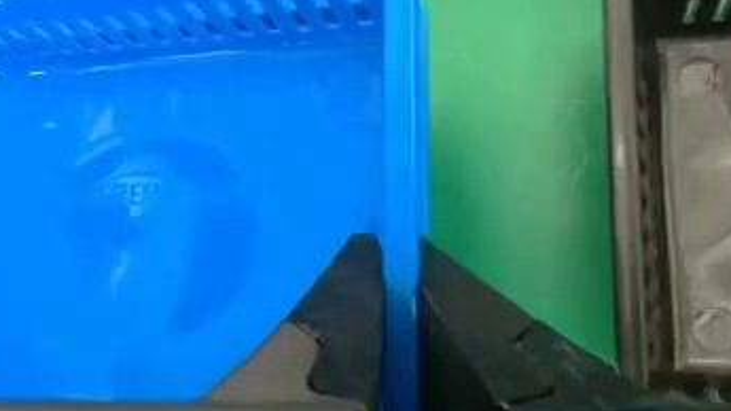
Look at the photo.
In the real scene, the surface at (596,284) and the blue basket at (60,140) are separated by 14.7 centimetres, point to point.
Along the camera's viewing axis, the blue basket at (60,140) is 18.0 centimetres out.
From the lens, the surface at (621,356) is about 12.6 centimetres away.
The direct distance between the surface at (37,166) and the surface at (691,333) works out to 17.2 centimetres.
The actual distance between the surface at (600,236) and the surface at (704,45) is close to 5.6 centimetres.
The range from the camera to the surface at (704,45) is 17.9 centimetres.
